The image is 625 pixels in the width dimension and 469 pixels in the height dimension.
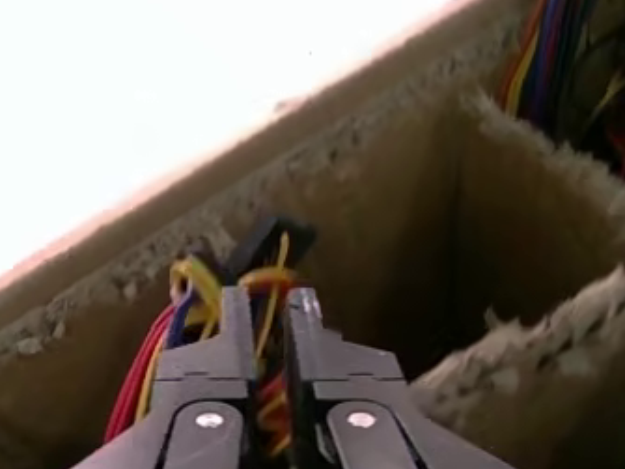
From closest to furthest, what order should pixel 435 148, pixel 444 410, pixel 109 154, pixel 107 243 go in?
pixel 444 410, pixel 107 243, pixel 435 148, pixel 109 154

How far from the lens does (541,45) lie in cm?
24.9

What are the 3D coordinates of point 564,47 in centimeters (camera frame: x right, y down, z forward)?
(7.0, -5.2, 24.7)

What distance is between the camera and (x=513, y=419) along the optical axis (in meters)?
0.212

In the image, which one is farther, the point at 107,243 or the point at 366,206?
the point at 366,206

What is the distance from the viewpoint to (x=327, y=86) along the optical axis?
24.1 cm

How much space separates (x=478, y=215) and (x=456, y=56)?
52 mm

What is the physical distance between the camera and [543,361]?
200 mm

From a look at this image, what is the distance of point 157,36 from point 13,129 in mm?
155

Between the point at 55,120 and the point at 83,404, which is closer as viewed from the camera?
the point at 83,404

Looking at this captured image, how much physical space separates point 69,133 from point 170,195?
0.497 meters

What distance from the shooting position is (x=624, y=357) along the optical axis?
222mm

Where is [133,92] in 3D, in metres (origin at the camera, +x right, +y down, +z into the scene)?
(-0.157, -0.122, 0.705)

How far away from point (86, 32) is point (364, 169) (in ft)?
1.949

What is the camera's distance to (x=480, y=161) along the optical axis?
25.7cm

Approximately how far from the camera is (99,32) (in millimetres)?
768

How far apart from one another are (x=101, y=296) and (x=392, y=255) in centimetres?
10.6

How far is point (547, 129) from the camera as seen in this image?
25.4 centimetres

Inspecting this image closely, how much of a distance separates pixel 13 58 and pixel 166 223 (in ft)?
2.037

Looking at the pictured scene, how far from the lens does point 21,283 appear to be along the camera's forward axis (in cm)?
21.7

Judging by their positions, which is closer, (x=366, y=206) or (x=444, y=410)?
(x=444, y=410)

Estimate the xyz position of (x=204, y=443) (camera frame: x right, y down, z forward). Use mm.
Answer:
(-15, 28, 107)

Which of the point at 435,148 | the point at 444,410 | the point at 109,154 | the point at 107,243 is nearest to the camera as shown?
the point at 444,410
